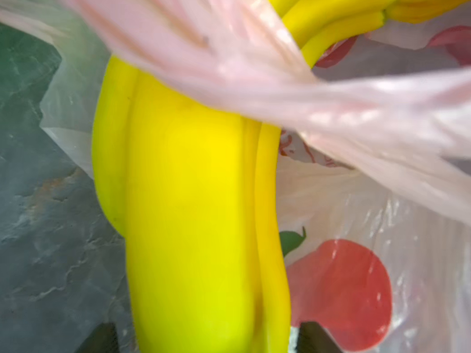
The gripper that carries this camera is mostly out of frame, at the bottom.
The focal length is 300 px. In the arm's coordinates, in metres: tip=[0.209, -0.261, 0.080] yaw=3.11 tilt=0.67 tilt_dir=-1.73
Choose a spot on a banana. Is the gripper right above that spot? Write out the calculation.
Banana: pixel (183, 159)
Going straight down, the gripper lands at: (187, 298)
Gap right in the image ≈ -0.007 m
Gap up in the image ≈ 0.047 m
Image right, in the arm's axes = (cos(yaw), sin(yaw)) = (cos(3.11), sin(3.11)) = (-1.000, 0.032)
Image up, in the arm's axes = (-sin(yaw), cos(yaw)) = (-0.032, -1.000)
Move = gap right × image right + gap up × image up = -0.007 × (-1.000, 0.032) + 0.047 × (-0.032, -1.000) = (0.005, -0.047) m
Goal = tip + move = (0.209, -0.261) + (0.005, -0.047) = (0.214, -0.308) m
Length of the move = √(0.005² + (-0.047)²) = 0.047 m
Lined up (within 0.02 m)? 0.047 ≥ 0.02, so no
